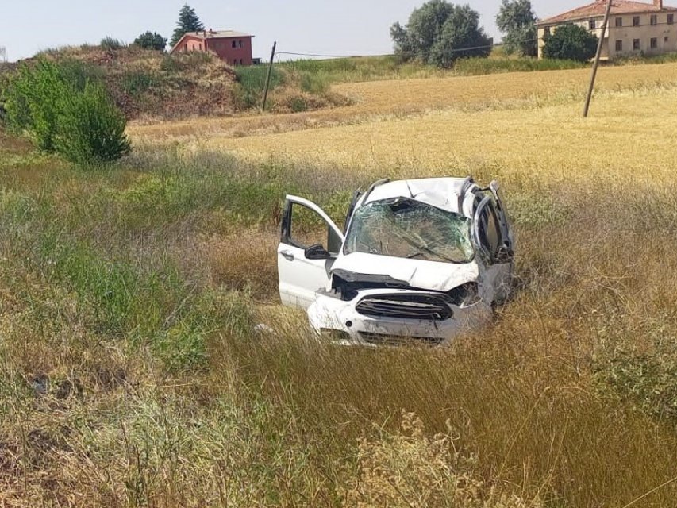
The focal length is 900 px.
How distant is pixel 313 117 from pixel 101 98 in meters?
30.3

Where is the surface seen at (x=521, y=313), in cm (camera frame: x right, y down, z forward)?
(157, 52, 776)

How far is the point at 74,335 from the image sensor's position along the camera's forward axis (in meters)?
7.55

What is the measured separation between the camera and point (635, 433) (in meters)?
5.15

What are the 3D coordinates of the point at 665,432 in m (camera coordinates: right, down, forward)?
(1.90, 1.03, 5.25)

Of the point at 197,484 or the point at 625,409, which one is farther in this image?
the point at 625,409

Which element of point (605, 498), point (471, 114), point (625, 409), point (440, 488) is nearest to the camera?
point (440, 488)

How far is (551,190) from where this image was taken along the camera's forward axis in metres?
17.2

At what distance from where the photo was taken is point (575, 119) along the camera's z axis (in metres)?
40.2

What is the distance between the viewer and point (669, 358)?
18.8 ft

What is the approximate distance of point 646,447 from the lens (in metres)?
4.96

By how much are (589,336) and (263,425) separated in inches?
109

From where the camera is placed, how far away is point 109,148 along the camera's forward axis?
22.4 metres

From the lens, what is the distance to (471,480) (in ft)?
13.5

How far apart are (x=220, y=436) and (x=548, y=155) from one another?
23.8m

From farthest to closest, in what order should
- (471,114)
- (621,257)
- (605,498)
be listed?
1. (471,114)
2. (621,257)
3. (605,498)

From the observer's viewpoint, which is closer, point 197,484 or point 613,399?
point 197,484

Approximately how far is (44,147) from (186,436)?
21.6 m

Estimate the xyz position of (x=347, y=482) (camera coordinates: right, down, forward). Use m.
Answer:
(0.04, 1.12, 4.38)

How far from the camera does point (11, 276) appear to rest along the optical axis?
902cm

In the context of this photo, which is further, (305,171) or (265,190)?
(305,171)

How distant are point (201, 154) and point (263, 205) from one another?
9072 millimetres

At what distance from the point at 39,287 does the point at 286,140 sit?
103 feet
